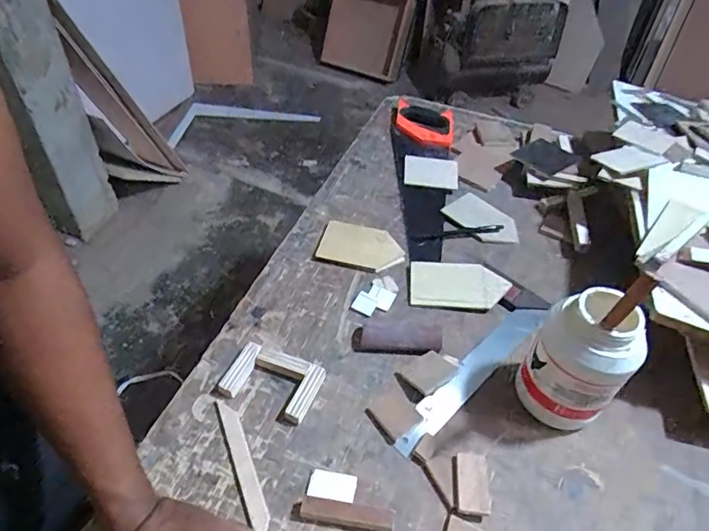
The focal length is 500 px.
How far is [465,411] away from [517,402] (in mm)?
63

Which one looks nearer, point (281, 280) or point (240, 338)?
point (240, 338)

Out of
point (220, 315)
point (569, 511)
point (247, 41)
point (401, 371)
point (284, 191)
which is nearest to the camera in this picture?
point (569, 511)

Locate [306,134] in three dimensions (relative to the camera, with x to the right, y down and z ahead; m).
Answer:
(-0.216, -0.591, 2.247)

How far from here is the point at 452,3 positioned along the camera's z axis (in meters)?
2.226

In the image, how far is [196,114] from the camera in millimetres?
2317

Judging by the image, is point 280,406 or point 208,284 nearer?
point 280,406

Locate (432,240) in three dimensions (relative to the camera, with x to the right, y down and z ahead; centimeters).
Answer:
(12.1, -3.8, 77.5)

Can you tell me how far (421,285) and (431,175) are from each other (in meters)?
0.249

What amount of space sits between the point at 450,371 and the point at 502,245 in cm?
26.5

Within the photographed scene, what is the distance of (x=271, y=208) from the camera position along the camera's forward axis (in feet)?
6.601

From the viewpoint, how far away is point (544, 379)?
532 mm

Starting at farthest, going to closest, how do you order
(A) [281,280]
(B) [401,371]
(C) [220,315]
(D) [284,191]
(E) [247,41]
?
(E) [247,41] > (D) [284,191] > (C) [220,315] > (A) [281,280] > (B) [401,371]

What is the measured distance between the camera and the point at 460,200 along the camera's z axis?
84.4cm

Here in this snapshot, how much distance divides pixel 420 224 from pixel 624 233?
1.003ft

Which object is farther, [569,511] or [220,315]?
[220,315]

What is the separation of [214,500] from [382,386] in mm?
217

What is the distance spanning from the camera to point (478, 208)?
2.731 feet

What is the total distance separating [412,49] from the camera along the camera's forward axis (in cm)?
265.6

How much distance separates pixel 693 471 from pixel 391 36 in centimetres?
260.0

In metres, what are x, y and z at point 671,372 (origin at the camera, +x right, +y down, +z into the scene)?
(0.352, 0.118, 0.553)

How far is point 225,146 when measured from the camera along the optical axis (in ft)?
7.315

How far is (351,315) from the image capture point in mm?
658
